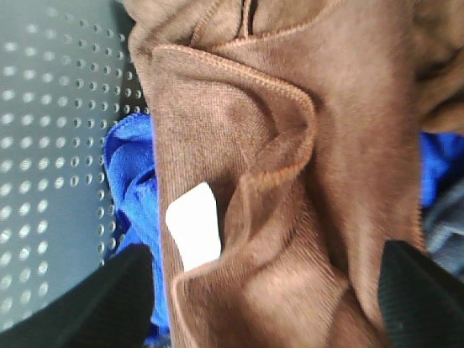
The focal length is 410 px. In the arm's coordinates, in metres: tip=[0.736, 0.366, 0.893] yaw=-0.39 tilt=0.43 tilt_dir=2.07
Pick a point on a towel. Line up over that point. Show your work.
Towel: at (275, 148)
Going straight down, the gripper lands at: (311, 223)
Error right in the image ~ -0.019 m
Error up in the image ~ 0.032 m
Image right, in the arm's axes = (cos(yaw), sin(yaw)) = (cos(-0.39), sin(-0.39)) = (0.925, -0.380)
Image up, in the arm's axes = (-sin(yaw), cos(yaw)) = (0.380, 0.925)
Move = error right * image right + error up * image up = -0.019 * (0.925, -0.380) + 0.032 * (0.380, 0.925) = (-0.005, 0.037) m
New position = tip + move = (0.736, 0.366) + (-0.005, 0.037) = (0.731, 0.403) m
Distance to move = sqrt((-0.005)**2 + 0.037**2) = 0.037 m
Lined up to begin with (within 0.02 m)? 0.037 >= 0.02, so no
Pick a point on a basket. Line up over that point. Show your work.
Basket: at (56, 106)
Going straight down, the gripper lands at: (311, 223)
Error right in the image ~ -0.126 m
Error up in the image ~ 0.050 m
Image right, in the arm's axes = (cos(yaw), sin(yaw)) = (cos(-0.39), sin(-0.39)) = (0.925, -0.380)
Image up, in the arm's axes = (-sin(yaw), cos(yaw)) = (0.380, 0.925)
Move = error right * image right + error up * image up = -0.126 * (0.925, -0.380) + 0.050 * (0.380, 0.925) = (-0.098, 0.094) m
New position = tip + move = (0.736, 0.366) + (-0.098, 0.094) = (0.638, 0.460) m
Distance to move = sqrt((-0.098)**2 + 0.094**2) = 0.136 m
Lined up to begin with (within 0.02 m)? 0.136 >= 0.02, so no
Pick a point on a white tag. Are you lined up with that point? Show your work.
White tag: at (192, 225)
Going straight down, the gripper lands at: (311, 223)
Error right in the image ~ -0.050 m
Error up in the image ~ -0.002 m
Image right, in the arm's axes = (cos(yaw), sin(yaw)) = (cos(-0.39), sin(-0.39)) = (0.925, -0.380)
Image up, in the arm's axes = (-sin(yaw), cos(yaw)) = (0.380, 0.925)
Move = error right * image right + error up * image up = -0.050 * (0.925, -0.380) + (-0.002) * (0.380, 0.925) = (-0.047, 0.017) m
New position = tip + move = (0.736, 0.366) + (-0.047, 0.017) = (0.689, 0.383) m
Distance to move = sqrt((-0.047)**2 + 0.017**2) = 0.050 m
Lined up (within 0.02 m)? 0.050 >= 0.02, so no
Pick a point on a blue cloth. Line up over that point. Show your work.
Blue cloth: at (133, 173)
Going straight down, the gripper lands at: (311, 223)
Error right in the image ~ -0.105 m
Error up in the image ~ 0.014 m
Image right, in the arm's axes = (cos(yaw), sin(yaw)) = (cos(-0.39), sin(-0.39)) = (0.925, -0.380)
Image up, in the arm's axes = (-sin(yaw), cos(yaw)) = (0.380, 0.925)
Move = error right * image right + error up * image up = -0.105 * (0.925, -0.380) + 0.014 * (0.380, 0.925) = (-0.092, 0.053) m
New position = tip + move = (0.736, 0.366) + (-0.092, 0.053) = (0.644, 0.419) m
Distance to move = sqrt((-0.092)**2 + 0.053**2) = 0.106 m
Lined up to begin with (within 0.02 m)? 0.106 >= 0.02, so no
